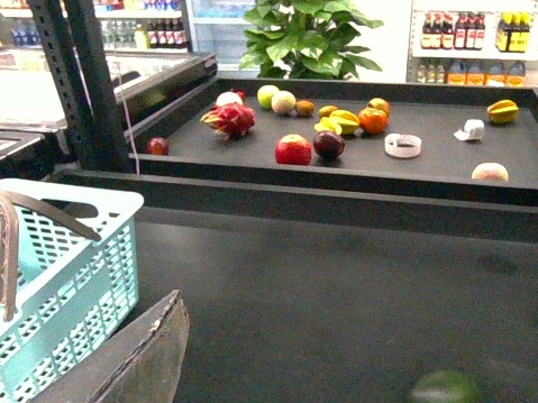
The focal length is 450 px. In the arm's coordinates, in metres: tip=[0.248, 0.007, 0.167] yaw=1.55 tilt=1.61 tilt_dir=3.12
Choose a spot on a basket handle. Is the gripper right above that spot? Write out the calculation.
Basket handle: at (2, 201)
Where the gripper would land: below the image
Offset right in the image ≈ -0.314 m
Offset up in the image ≈ 0.286 m
Image right, in the arm's axes = (cos(yaw), sin(yaw)) = (cos(1.55), sin(1.55)) = (0.021, 1.000)
Image up, in the arm's axes = (-sin(yaw), cos(yaw)) = (-1.000, 0.021)
Move = offset right * image right + offset up * image up = -0.314 * (0.021, 1.000) + 0.286 * (-1.000, 0.021) = (-0.293, -0.308) m
Goal = tip + move = (0.248, 0.007) + (-0.293, -0.308) = (-0.045, -0.301) m
Length of the move = sqrt((-0.293)^2 + (-0.308)^2) = 0.425 m
Lined up (within 0.02 m)? 0.425 >= 0.02, so no
